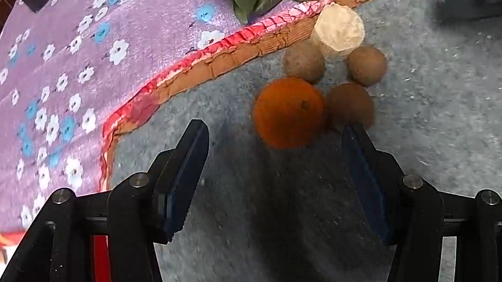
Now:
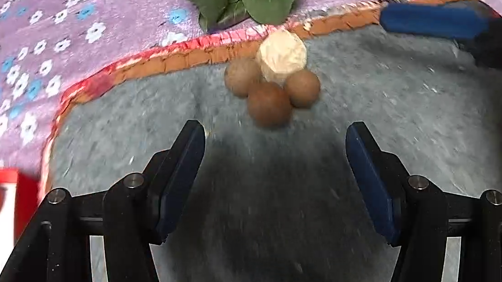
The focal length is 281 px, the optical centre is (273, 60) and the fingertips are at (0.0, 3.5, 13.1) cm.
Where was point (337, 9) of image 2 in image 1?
out of view
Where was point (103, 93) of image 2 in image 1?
[150, 116]
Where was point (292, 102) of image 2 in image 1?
[359, 81]
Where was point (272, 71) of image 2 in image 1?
[334, 50]
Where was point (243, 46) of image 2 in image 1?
[291, 29]
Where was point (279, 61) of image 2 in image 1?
[339, 38]
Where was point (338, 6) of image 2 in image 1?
out of view
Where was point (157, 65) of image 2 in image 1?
[203, 71]
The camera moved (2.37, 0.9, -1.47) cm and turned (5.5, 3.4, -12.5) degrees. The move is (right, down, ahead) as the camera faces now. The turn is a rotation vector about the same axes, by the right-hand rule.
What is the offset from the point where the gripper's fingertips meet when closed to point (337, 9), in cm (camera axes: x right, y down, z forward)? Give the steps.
Same point in image 1: out of view, so can't triangulate
Depth by eye ≈ 21.0 cm
Right of the camera = (x - centre x) · depth / focal length = (337 - 273) · 21.0 / 281 = 4.8 cm
Down from the camera = (y - centre y) · depth / focal length = (9 - 60) · 21.0 / 281 = -3.8 cm
Offset = (right, down, depth) - fingertips = (4.8, -3.8, 21.0) - (0.0, 3.5, 13.1) = (4.8, -7.3, 7.9) cm
Would the fingertips close on that exact spot? no
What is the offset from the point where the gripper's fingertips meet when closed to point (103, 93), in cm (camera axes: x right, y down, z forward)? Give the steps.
Same point in image 1: (150, 116)
Lens distortion: too large to triangulate
Depth by eye ≈ 16.7 cm
Right of the camera ≈ -11.7 cm
Down from the camera ≈ 2.3 cm
Offset = (right, down, depth) - fingertips = (-11.7, 2.3, 16.7) - (0.0, 3.5, 13.1) = (-11.7, -1.2, 3.6) cm
Would the fingertips close on that exact spot? no
